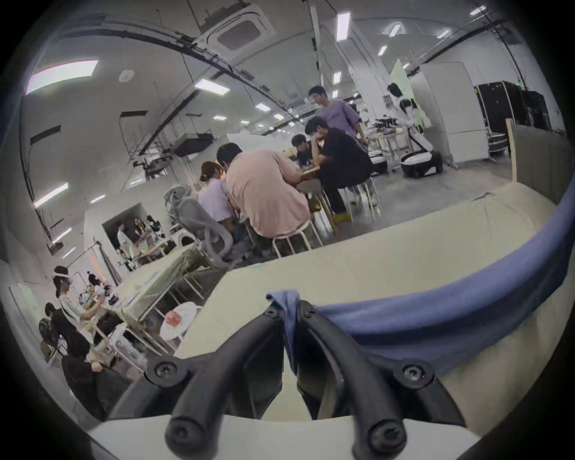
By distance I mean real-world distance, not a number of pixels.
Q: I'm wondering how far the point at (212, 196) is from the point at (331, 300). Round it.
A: 1.3 metres.
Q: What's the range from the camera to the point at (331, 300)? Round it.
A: 0.5 metres.
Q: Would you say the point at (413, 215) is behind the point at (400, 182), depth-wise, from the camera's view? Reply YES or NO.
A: NO.
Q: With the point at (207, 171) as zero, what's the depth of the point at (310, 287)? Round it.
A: -0.8 metres.
